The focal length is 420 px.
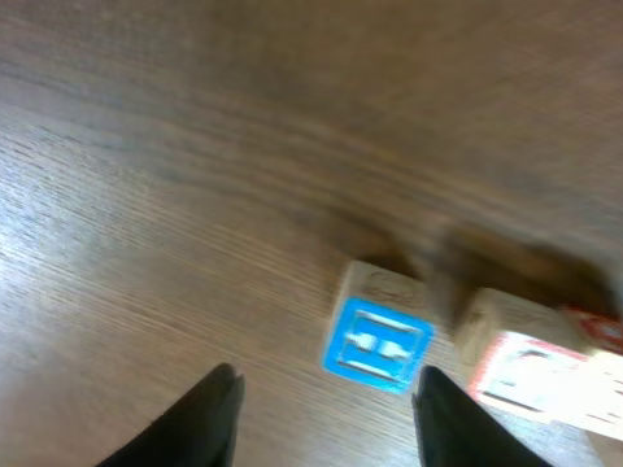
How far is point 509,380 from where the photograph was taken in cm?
13.5

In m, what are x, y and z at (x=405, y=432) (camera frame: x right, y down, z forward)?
(0.042, 0.089, 0.185)

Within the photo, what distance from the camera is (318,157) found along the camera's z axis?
0.488ft

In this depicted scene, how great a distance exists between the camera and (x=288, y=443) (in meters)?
0.196

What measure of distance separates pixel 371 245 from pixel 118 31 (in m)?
0.115

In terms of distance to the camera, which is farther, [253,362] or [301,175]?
[253,362]

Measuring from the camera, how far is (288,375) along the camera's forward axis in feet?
0.600

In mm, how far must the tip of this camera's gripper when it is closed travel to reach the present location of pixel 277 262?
76

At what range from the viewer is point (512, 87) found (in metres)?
0.133

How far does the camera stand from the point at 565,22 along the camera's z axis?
125mm

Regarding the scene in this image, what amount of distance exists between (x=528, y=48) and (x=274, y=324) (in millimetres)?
135

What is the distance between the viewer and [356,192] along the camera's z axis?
0.151 metres

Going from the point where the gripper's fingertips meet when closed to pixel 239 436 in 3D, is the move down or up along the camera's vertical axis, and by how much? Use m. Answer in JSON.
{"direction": "down", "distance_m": 0.061}

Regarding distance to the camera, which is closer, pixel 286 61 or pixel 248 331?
pixel 286 61

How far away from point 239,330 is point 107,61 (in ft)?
0.369

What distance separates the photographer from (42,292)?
0.185m

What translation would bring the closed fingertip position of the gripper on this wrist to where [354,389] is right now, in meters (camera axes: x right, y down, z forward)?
(0.016, 0.033, 0.086)

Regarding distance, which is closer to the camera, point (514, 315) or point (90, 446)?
point (514, 315)

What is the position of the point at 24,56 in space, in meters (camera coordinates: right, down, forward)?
(-0.101, -0.062, 0.150)

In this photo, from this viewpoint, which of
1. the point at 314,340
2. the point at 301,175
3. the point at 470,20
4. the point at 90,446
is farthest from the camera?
the point at 90,446

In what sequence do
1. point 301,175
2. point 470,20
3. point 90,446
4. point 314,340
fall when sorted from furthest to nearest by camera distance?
point 90,446, point 314,340, point 301,175, point 470,20

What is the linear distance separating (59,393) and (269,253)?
0.431 feet

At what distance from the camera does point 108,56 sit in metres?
0.147

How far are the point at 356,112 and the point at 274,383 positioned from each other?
12.0cm

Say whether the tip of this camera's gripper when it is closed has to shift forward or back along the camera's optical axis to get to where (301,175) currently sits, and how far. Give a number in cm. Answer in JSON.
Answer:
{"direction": "forward", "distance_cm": 5.7}

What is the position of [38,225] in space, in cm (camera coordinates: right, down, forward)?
(-11.1, -0.3, 17.4)

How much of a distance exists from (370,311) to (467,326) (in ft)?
0.157
